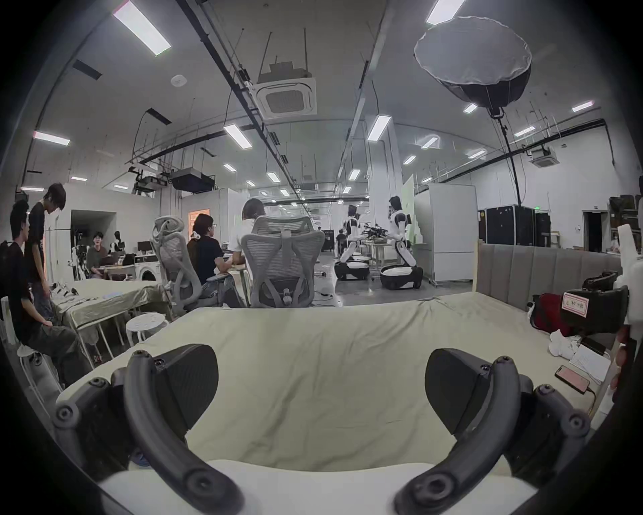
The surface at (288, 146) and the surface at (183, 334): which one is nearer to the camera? the surface at (183, 334)
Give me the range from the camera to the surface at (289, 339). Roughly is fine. 0.7 m
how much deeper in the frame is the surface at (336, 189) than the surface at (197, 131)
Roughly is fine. 3.5 m
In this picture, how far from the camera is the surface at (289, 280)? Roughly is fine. 1.2 m
